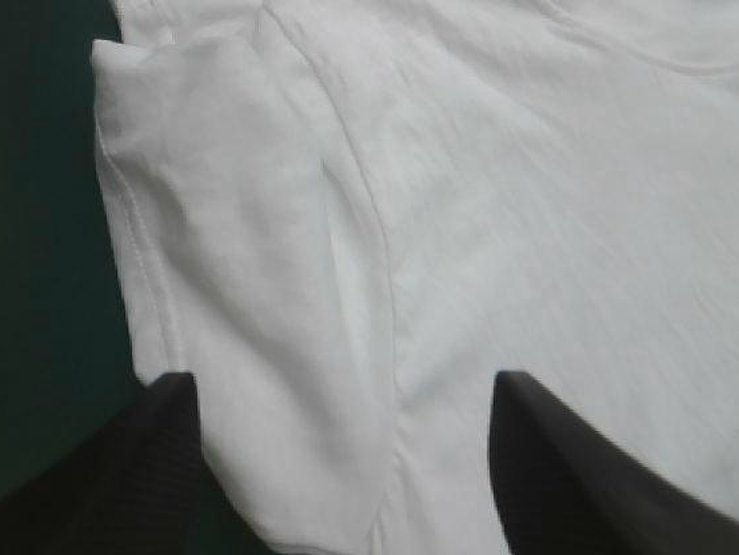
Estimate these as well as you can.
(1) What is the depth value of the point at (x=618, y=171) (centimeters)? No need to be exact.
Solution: ~26 cm
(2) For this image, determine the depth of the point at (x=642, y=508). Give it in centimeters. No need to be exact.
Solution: ~8 cm
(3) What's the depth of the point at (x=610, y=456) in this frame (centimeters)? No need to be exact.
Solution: ~9 cm
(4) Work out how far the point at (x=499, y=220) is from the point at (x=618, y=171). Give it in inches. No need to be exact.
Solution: ~2 in
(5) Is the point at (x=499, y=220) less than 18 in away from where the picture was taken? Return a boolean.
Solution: true
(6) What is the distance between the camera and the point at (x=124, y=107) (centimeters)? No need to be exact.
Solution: ~22 cm
